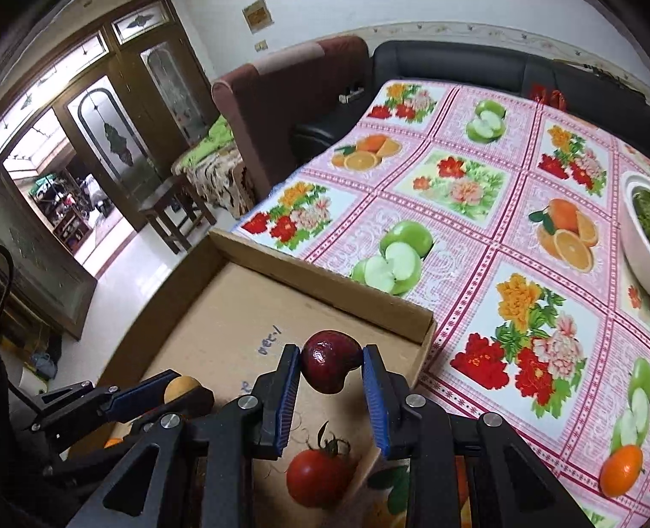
Query: Is the dark red fruit located at (331,361) in excess of 20 cm from the lens?
Options: Yes | No
Result: No
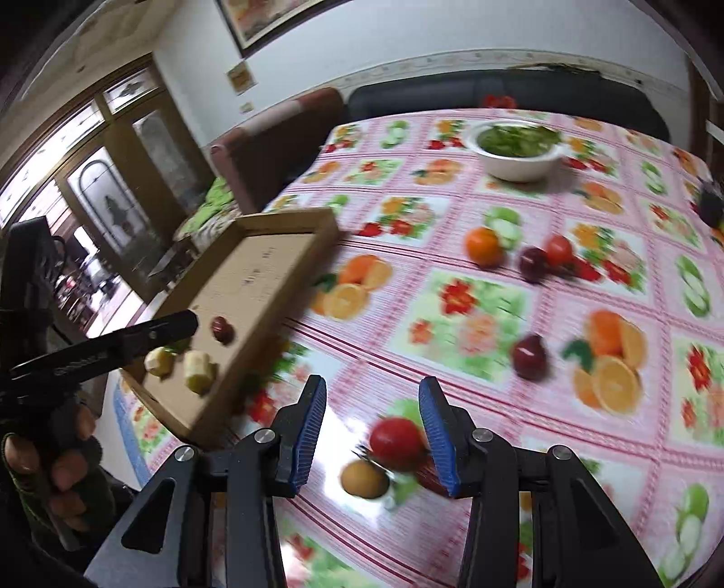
Query: Is the brown fruit located at (364,479) in excess of 6 cm from the lens?
Options: Yes | No
Result: Yes
